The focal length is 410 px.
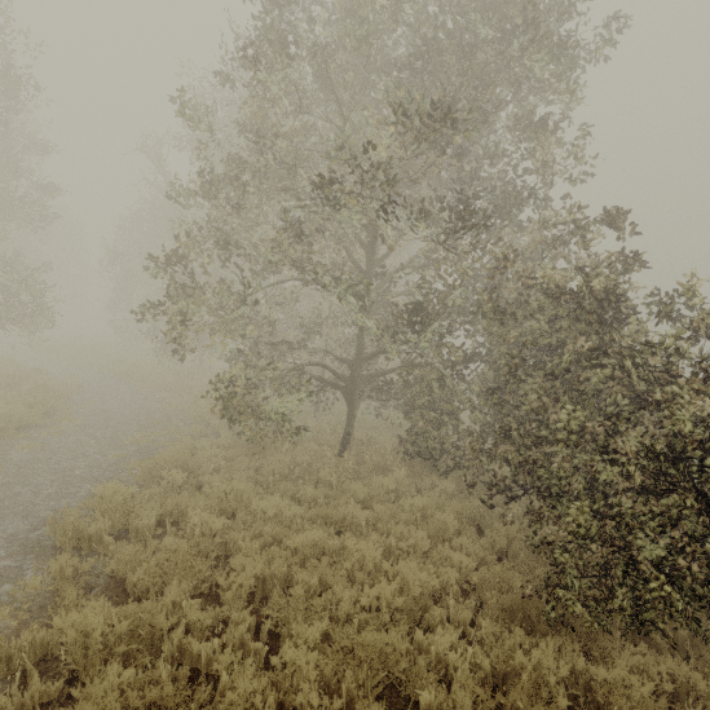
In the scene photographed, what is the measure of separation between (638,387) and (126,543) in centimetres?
781

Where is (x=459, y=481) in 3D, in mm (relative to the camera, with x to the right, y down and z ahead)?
(2753, 3328, 10688)

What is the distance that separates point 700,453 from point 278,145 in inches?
325

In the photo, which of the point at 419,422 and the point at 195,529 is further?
the point at 419,422

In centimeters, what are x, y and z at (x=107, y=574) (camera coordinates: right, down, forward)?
(-335, 300, 568)

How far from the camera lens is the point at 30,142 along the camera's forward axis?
17859 millimetres

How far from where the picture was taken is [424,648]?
4815 millimetres

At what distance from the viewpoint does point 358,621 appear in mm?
5101

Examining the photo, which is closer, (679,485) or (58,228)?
(679,485)

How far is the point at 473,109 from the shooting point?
8.57 meters

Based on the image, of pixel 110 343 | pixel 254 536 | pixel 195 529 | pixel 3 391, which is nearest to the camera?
pixel 195 529

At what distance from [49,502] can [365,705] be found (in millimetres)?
6622

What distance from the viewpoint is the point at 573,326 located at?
22.0 ft

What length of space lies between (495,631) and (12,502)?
8.06 m

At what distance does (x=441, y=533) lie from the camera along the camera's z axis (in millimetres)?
7262

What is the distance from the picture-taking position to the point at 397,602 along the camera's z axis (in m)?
5.17

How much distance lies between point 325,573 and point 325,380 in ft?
20.4

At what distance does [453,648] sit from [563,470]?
2640mm

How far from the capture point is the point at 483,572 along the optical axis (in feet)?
19.7

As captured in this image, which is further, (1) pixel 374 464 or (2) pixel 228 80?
(1) pixel 374 464

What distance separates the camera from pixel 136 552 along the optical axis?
5.68m

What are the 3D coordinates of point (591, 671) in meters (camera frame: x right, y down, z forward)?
(2.59, 3.47, 4.40)

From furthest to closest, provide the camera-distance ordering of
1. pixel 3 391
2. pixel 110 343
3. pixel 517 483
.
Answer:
1. pixel 110 343
2. pixel 3 391
3. pixel 517 483
